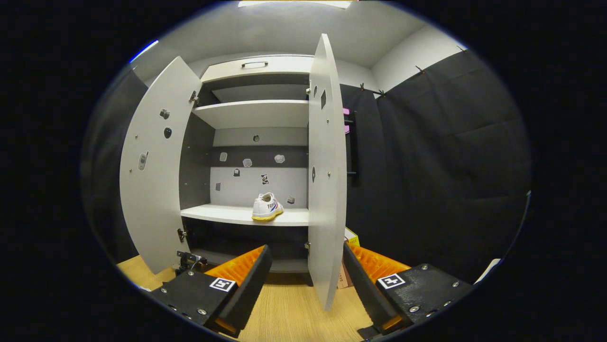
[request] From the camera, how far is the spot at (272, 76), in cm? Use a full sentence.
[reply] The distance from the camera to the spot at (272, 76) is 50.3 cm.
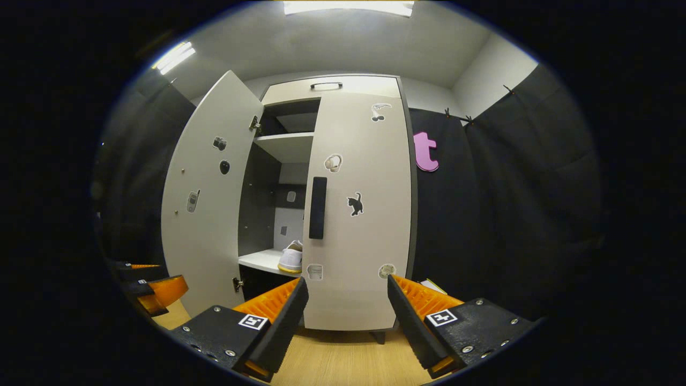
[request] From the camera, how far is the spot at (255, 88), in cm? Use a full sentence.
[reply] The distance from the camera to the spot at (255, 88) is 154.8 cm.
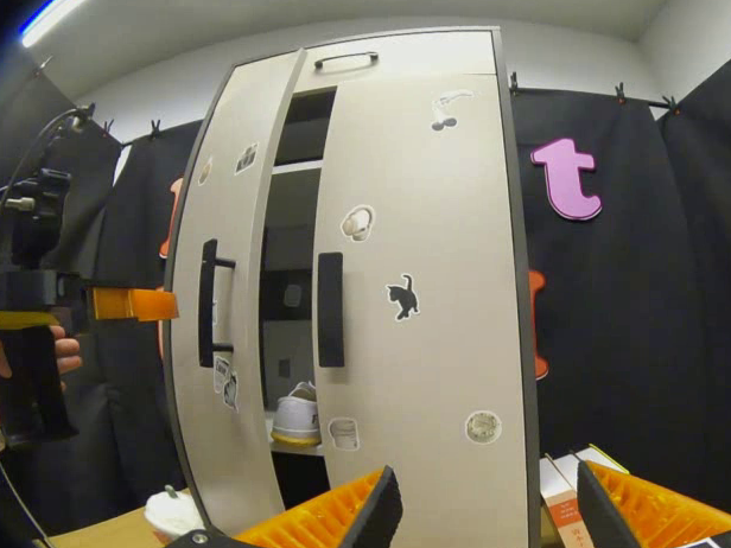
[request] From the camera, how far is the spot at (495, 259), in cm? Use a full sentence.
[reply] The distance from the camera to the spot at (495, 259) is 44.2 cm.
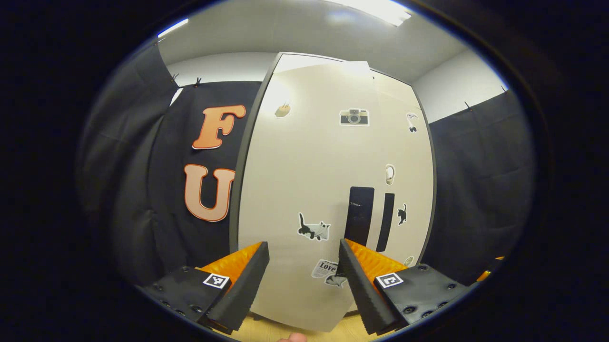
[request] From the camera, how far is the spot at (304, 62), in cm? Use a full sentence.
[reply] The distance from the camera to the spot at (304, 62) is 36.6 cm.
